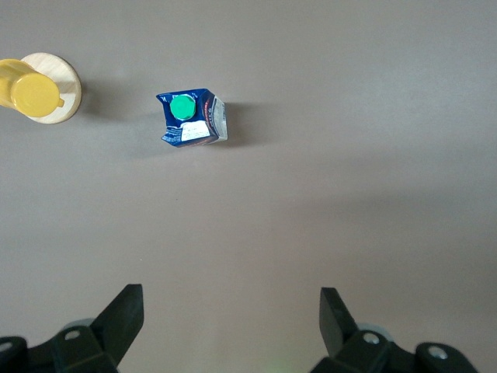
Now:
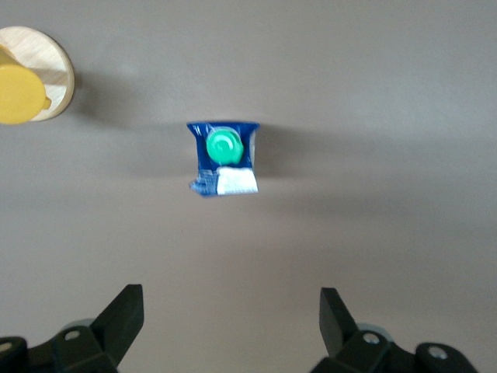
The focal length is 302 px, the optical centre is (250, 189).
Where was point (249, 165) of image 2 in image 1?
[202, 118]
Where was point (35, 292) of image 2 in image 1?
[66, 263]
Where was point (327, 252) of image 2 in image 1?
[299, 205]
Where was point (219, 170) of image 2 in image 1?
[182, 125]
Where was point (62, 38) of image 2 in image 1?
[69, 57]
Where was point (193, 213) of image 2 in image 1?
[184, 183]
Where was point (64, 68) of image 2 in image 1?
[73, 79]
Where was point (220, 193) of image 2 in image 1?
[183, 140]
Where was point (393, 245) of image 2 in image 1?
[356, 193]
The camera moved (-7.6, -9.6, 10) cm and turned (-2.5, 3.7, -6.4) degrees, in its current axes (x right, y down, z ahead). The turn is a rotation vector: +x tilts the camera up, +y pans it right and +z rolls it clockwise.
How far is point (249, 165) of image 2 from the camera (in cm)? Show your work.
Match in image 1: (202, 118)
Lens distortion: small
Corrected for the turn = (202, 118) rotated by (2.5, -3.7, 6.4) degrees = (190, 97)
Shift in y = 97 - 165 = -68 px
Pixels from centre = 97 - 189 = -92 px
Depth = (focal length × move down - pixels from centre × move ahead) / shift = (302 × (-9.6) - (-92) × 10) / (-68) = (-2899.2 - (-920)) / (-68) = -1979.2 / (-68) = 29.1 cm
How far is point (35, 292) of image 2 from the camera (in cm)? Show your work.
Match in image 1: (66, 263)
Lens distortion: small
Corrected for the turn = (66, 263) rotated by (2.5, -3.7, 6.4) degrees = (33, 229)
Shift in y = 229 - 292 = -63 px
Pixels from centre = 229 - 189 = 40 px
Depth = (focal length × move down - pixels from centre × move ahead) / shift = (302 × (-9.6) - 40 × 10) / (-63) = (-2899.2 - 400) / (-63) = -3299.2 / (-63) = 52.4 cm
